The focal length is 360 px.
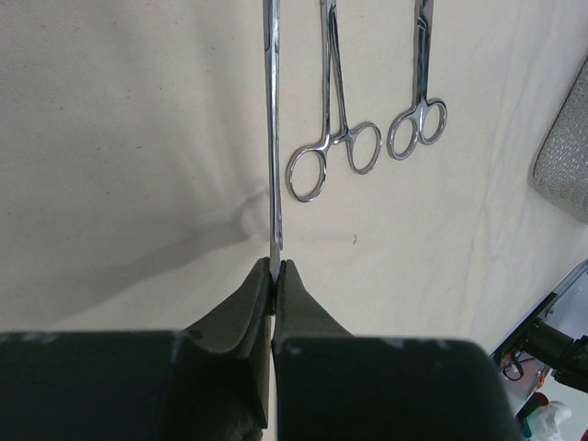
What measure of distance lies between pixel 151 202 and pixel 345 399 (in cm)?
12.2

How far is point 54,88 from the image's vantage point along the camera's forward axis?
105 millimetres

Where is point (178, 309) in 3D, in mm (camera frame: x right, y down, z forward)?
(-51, 38, 162)

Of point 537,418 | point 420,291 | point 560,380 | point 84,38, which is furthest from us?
point 537,418

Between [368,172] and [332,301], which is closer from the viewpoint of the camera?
[368,172]

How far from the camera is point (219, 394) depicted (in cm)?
5.1

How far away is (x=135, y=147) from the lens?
4.90 inches

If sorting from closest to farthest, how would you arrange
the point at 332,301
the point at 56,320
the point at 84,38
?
the point at 84,38, the point at 56,320, the point at 332,301

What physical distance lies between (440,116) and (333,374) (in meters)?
0.231

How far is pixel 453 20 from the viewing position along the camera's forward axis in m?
0.199

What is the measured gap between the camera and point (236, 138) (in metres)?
0.147

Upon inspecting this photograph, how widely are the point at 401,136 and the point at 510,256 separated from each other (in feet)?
0.965

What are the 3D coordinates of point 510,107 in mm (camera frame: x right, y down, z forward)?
(170, -91, 278)

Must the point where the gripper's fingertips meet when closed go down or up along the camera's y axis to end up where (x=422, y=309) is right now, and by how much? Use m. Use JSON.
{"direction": "down", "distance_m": 0.058}

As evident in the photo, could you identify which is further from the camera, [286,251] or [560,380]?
[560,380]

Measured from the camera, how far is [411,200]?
0.798ft

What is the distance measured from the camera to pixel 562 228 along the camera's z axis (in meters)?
0.509

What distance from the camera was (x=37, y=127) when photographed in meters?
0.105

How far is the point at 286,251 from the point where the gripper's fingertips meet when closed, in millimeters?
40

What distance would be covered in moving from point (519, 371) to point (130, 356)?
870 mm

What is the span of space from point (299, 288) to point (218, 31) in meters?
0.093

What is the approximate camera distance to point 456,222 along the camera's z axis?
11.70 inches

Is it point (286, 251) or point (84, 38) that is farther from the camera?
point (286, 251)

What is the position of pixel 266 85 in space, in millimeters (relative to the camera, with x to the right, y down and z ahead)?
(-10, -53, 137)

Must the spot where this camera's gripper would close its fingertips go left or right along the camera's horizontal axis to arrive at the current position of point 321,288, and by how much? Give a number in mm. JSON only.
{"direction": "right", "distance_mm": 23}

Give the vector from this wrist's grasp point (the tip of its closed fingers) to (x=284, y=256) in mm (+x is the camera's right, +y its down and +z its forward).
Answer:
(1, 0, 40)

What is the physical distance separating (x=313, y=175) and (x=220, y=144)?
55 millimetres
